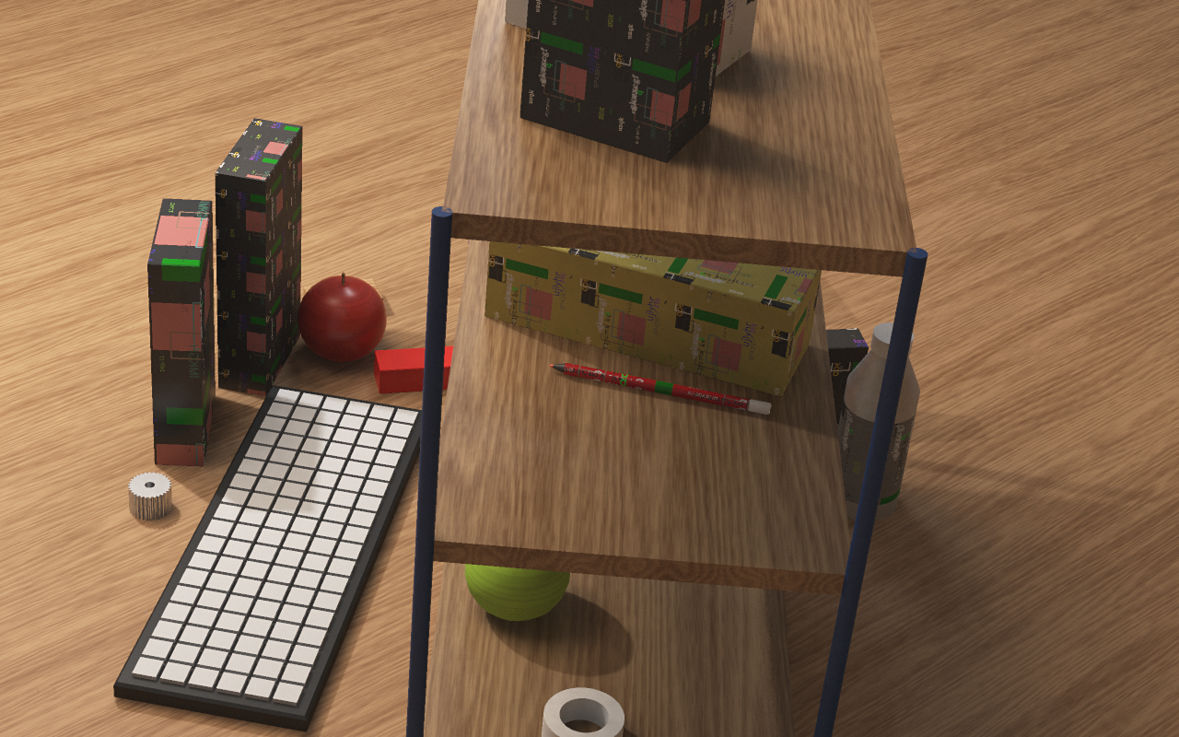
Between the keyboard located at 277,562 and the gear located at 150,497, what's the distance?
(A) 12 cm (B) 40 cm (C) 74 cm (D) 21 cm
(A)
From where this photo was taken, how far away is the keyboard located at 277,562?
(A) 79 cm (B) 151 cm
(B)
What is the depth value of the box located at 258,255?
(A) 80 cm (B) 234 cm (C) 115 cm (D) 164 cm
(D)
How far is pixel 233,556 from me, looking through this camera?
(A) 313 cm (B) 36 cm (C) 152 cm (D) 74 cm
(C)
what is distance of the gear located at 150,497 to the camera
(A) 44 cm (B) 23 cm (C) 156 cm (D) 83 cm
(C)
